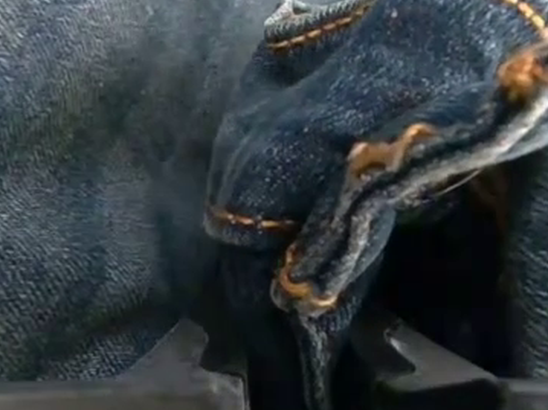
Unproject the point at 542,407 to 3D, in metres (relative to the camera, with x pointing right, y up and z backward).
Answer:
(0.019, -0.015, -0.037)

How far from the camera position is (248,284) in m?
0.080

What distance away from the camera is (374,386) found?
0.065 meters

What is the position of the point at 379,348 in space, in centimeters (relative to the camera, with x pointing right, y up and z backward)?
(1.4, -2.0, -6.9)

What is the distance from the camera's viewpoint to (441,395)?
0.050 metres

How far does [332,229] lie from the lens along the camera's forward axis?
72 millimetres

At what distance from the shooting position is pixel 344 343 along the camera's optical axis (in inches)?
2.99

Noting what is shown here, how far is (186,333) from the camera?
70mm

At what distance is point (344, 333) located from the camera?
76mm

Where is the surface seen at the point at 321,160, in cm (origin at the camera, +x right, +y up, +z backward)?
(0.7, 0.6, -7.3)

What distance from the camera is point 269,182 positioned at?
0.074 metres

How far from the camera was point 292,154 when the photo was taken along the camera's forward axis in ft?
0.240
